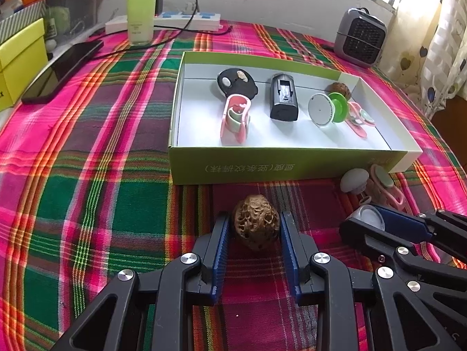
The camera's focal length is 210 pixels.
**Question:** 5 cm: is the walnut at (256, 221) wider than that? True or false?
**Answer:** False

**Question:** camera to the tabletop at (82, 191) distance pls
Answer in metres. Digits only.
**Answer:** 0.115

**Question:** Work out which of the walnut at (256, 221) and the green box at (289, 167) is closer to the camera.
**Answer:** walnut

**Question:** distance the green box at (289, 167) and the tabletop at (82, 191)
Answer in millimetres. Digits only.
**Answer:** 150

